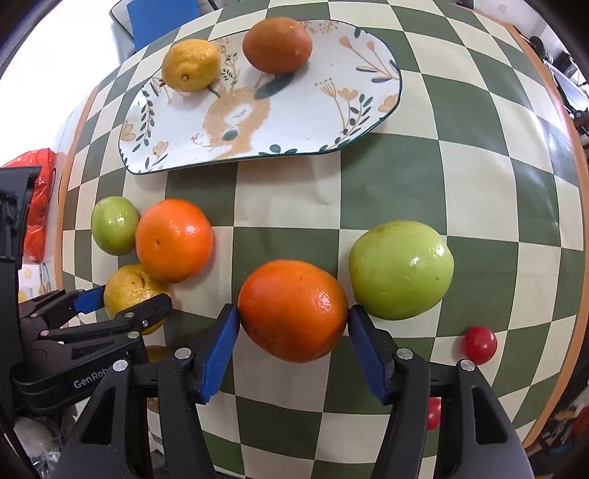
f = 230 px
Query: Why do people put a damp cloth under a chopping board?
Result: It keeps the board from sliding around while you cut.
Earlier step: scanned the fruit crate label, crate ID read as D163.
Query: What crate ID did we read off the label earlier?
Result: D163
Query: In terms of depth, which comes first from the camera: the plate seen at (331, 122) or the tangerine seen at (293, 310)? Answer in a sentence.
Result: Comparing how far the plate seen at (331, 122) and the tangerine seen at (293, 310) are from the camera, the nearer is the tangerine.
Query: Between the point at (459, 247) and the point at (244, 437), which is at greater depth? Answer in a sentence.
Result: Between the point at (459, 247) and the point at (244, 437), the more distant from the lens is the point at (244, 437).
Query: How far back from the lens is the point at (302, 173)? Answer in a sentence.
Result: From the lens, the point at (302, 173) is about 6.1 inches away.
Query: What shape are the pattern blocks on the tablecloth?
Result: Squares
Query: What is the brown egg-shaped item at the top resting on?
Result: It's resting on the white patterned plate.
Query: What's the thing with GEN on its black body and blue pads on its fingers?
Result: A robot gripper
